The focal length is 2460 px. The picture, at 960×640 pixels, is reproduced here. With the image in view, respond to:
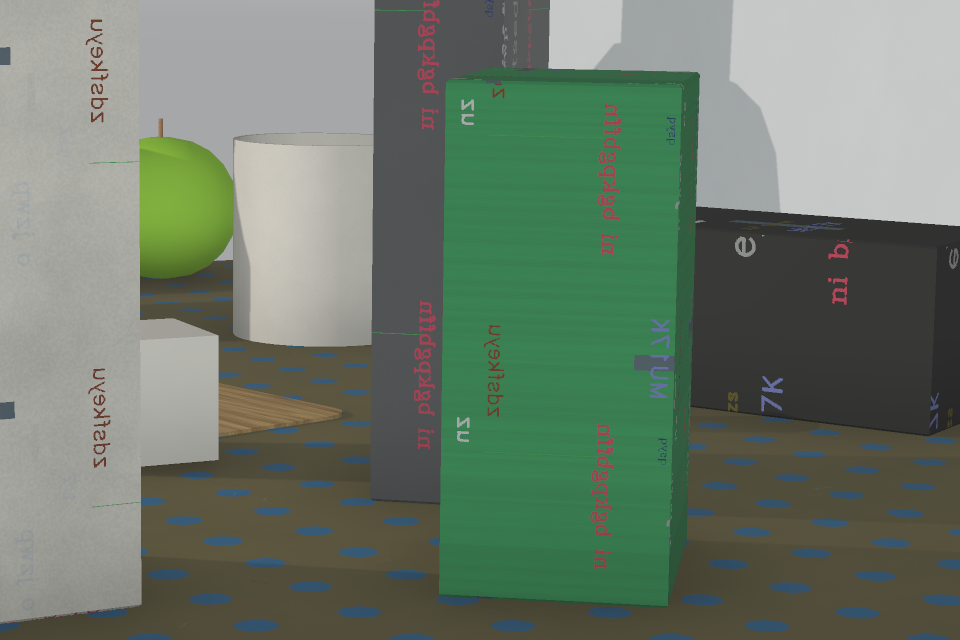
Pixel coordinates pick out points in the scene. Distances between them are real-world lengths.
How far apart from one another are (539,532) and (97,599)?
11.9 cm

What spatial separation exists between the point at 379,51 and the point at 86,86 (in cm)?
15.7

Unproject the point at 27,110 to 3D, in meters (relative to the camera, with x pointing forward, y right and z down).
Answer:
(0.623, -0.115, -0.053)

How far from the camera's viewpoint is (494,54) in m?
0.76

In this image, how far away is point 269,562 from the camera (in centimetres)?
70.8

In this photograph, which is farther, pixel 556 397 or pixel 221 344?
pixel 221 344

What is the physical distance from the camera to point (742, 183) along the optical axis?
122.4 centimetres

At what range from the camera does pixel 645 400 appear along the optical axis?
2.153ft

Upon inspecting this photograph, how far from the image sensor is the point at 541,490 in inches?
26.14

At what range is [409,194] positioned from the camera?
77.3 cm

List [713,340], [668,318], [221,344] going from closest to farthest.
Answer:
[668,318] → [713,340] → [221,344]

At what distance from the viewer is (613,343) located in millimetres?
655

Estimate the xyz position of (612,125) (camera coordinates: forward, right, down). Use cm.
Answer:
(64.7, 3.5, -5.1)

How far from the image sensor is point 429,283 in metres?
0.78

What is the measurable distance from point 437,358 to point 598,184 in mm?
145

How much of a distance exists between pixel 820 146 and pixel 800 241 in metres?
0.25

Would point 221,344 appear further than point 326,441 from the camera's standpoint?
Yes
